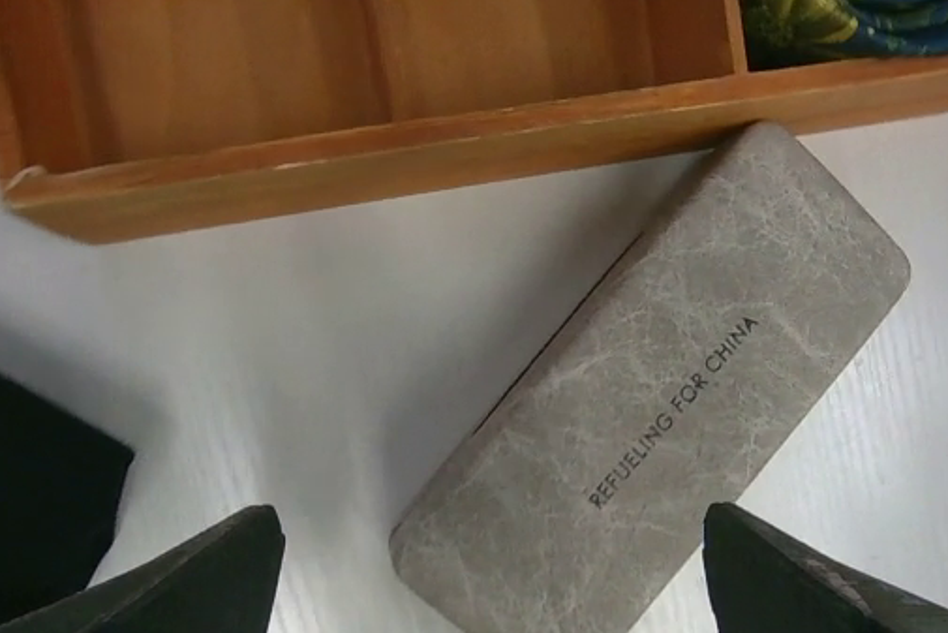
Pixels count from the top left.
Q: Robot, how far forward along the tool axis is the wooden tray at (359, 154) from your fingertips (meters)?
A: ~0.071 meters
Q: How far past the fingertips, in the pointing direction, is the grey case at (657, 399) (meters)?
A: ~0.049 meters
Q: What's the lateral misalignment of the wooden tray at (359, 154) relative to the jaws (meters)?
A: left 0.029 meters
Q: Left or right: which way must the jaws travel to line up with the grey case at (657, 399)?
A: right
